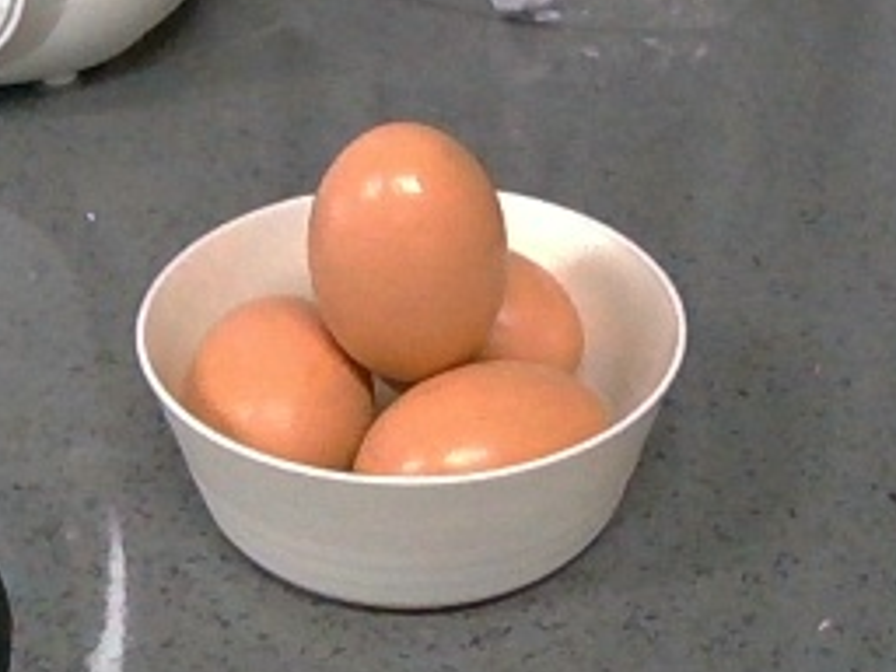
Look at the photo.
3 cm wide hole, the egg @ (404, 229) pass or not
[a] Yes [b] No

[b] No

